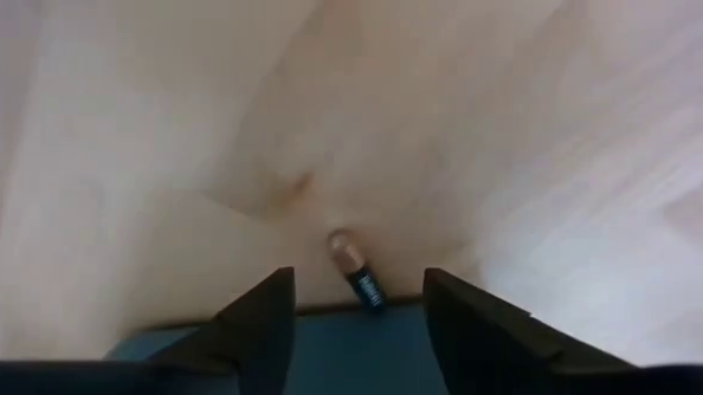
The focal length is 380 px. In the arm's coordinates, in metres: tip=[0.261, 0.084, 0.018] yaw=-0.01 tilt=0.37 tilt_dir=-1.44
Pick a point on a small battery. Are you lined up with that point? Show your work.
Small battery: at (349, 259)
Where the gripper would land: (354, 217)
Error right in the image ≈ -0.001 m
Error up in the image ≈ -0.021 m
Image right, in the arm's axes = (cos(yaw), sin(yaw)) = (cos(-0.01), sin(-0.01)) = (1.000, -0.010)
Image up, in the arm's axes = (-sin(yaw), cos(yaw)) = (0.010, 1.000)
Move = error right × image right + error up × image up = -0.001 × (1.000, -0.010) + (-0.021) × (0.010, 1.000) = (-0.001, -0.021) m
New position = tip + move = (0.261, 0.084) + (-0.001, -0.021) = (0.260, 0.063) m
Length of the move = √((-0.001)² + (-0.021)²) = 0.021 m
Lined up (within 0.02 m)? 0.021 ≥ 0.02, so no
